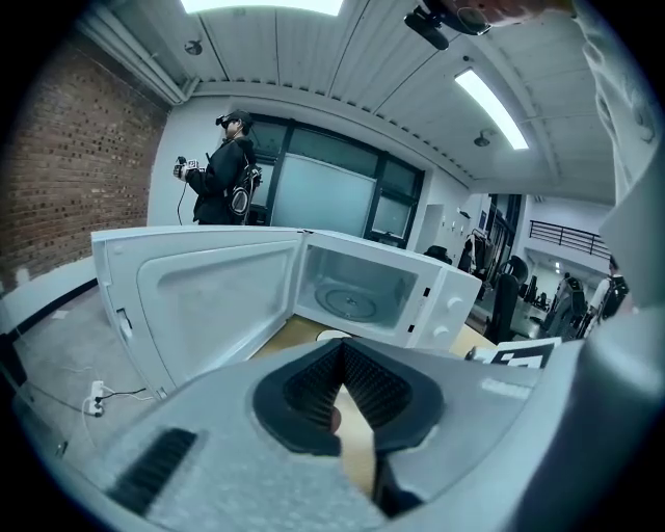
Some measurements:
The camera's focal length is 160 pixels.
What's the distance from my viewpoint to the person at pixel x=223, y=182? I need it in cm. ~82.1 cm.
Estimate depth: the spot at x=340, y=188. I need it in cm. ~251.6 cm.
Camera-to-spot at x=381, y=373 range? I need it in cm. ~6.9 cm.
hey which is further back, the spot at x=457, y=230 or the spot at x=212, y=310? The spot at x=457, y=230.
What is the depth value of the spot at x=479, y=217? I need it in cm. ~305.1 cm.
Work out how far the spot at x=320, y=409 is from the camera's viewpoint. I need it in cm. ~7.6 cm.
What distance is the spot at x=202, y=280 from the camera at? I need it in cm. ~14.6 cm.
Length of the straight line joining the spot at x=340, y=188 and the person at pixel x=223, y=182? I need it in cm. ~202.1 cm.
